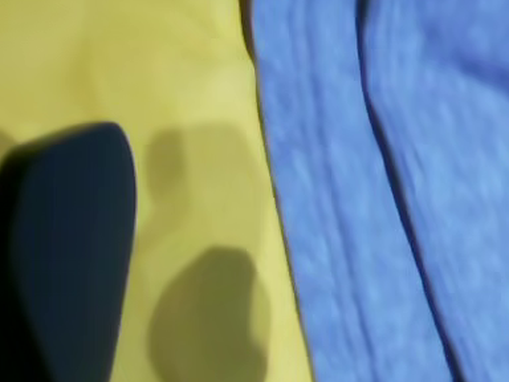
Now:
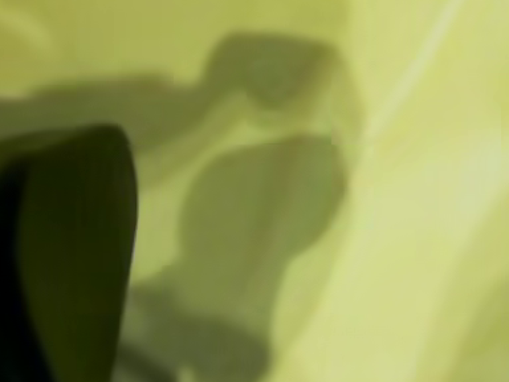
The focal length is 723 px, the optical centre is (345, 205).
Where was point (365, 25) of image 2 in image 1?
out of view
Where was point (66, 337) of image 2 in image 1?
on the gripper
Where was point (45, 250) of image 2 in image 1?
on the gripper
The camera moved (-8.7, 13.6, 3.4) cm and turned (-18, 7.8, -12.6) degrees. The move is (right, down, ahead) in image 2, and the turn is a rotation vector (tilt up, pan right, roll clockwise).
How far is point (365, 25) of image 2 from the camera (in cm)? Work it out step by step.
Same point in image 1: out of view, so can't triangulate
Depth: about 15.3 cm
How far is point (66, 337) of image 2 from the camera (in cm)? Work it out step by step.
Same point in image 1: it moves with the camera, so can't triangulate
Depth: about 8.7 cm
